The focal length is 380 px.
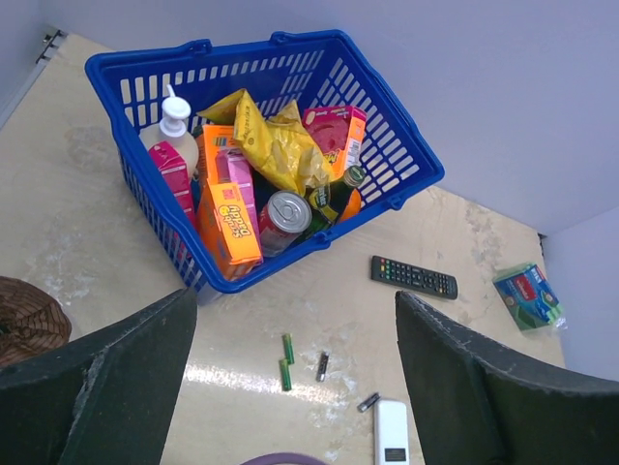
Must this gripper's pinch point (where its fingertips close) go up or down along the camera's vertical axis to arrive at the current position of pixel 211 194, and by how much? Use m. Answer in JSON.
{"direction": "up", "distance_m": 0.072}

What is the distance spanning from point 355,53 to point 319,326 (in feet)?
1.416

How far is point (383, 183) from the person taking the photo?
62.8 cm

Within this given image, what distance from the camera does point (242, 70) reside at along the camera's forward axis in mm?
519

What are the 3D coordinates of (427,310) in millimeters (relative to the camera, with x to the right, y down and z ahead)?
(35, 23, 118)

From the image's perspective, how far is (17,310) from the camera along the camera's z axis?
13.17 inches

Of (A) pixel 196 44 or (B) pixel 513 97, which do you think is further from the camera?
(B) pixel 513 97

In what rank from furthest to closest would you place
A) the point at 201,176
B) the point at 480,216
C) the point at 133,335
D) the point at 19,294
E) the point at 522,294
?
1. the point at 480,216
2. the point at 522,294
3. the point at 201,176
4. the point at 19,294
5. the point at 133,335

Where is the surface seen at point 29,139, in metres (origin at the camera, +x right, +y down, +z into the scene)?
(-0.399, -0.133, 0.520)

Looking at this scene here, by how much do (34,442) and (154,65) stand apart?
0.449m

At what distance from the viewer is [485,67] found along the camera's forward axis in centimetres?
61.6

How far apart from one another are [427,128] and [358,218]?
1.232 feet

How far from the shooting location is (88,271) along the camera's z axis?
486 millimetres

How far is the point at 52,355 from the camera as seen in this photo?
8.3 centimetres

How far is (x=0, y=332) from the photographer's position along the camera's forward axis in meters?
0.330

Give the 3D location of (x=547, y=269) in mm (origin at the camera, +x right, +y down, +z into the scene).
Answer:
(604, 89, 971)

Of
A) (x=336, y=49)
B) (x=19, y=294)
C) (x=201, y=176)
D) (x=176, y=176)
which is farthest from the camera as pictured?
(x=336, y=49)

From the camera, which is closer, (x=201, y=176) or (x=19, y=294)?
(x=19, y=294)

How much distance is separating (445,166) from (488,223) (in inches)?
7.78

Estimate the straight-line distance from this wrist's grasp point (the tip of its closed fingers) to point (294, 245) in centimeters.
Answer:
43.7

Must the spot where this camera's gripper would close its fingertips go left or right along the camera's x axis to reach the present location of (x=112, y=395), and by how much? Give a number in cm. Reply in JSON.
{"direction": "left", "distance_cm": 3.8}

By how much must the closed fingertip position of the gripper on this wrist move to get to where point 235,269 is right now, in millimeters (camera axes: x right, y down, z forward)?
(-86, 16, 293)

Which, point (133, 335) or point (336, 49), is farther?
point (336, 49)

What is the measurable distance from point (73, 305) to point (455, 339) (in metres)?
0.502

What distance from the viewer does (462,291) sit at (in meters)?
0.770

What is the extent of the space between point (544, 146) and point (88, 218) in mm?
815

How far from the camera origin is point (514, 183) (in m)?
0.844
